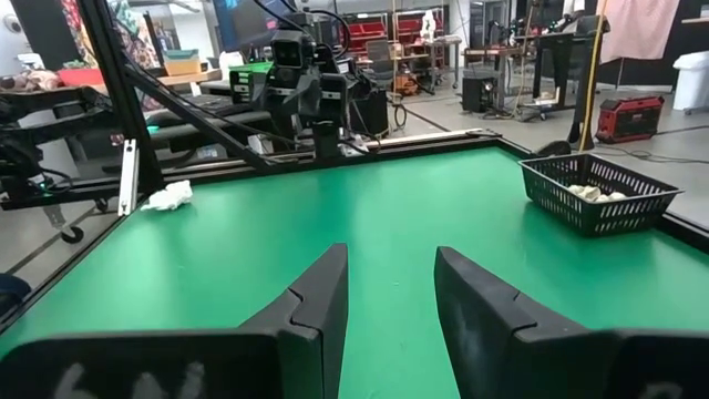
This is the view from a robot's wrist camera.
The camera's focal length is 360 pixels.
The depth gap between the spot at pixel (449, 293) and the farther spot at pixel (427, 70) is 505 centimeters.
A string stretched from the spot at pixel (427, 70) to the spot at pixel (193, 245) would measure 517 centimeters.
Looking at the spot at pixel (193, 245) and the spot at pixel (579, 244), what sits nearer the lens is the spot at pixel (579, 244).
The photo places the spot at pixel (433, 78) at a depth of 509 centimeters.
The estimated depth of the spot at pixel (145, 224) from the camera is 58 centimeters.
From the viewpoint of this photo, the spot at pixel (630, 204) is 41 centimeters away.
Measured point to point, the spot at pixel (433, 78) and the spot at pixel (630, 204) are 506 centimeters apart.
